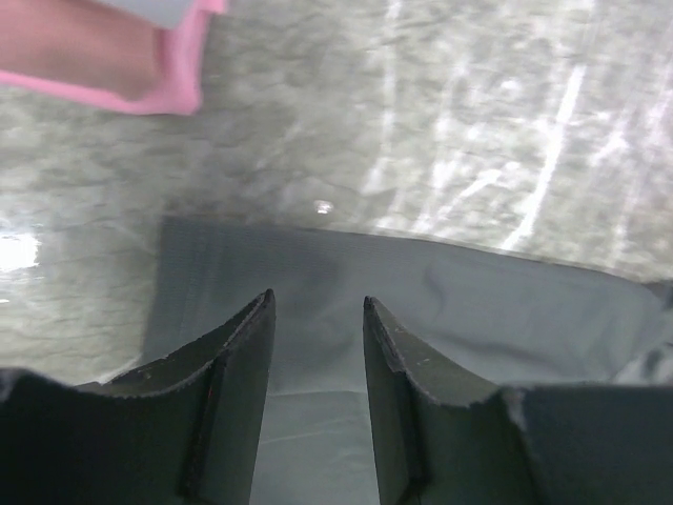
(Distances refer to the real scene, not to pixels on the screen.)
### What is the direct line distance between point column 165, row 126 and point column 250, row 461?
Roughly 0.114 m in a straight line.

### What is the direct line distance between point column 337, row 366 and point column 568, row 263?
Roughly 0.191 m in a straight line.

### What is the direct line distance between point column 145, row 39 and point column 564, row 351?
Roughly 0.358 m in a straight line.

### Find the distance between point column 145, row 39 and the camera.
It's about 0.095 m away.

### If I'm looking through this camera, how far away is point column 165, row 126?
Close to 0.147 m.

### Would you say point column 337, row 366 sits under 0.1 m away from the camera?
No.

